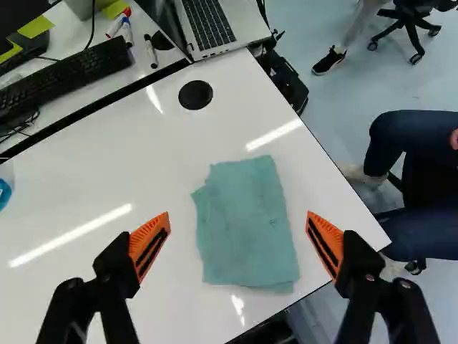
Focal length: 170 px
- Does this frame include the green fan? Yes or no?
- No
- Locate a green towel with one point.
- (246, 222)
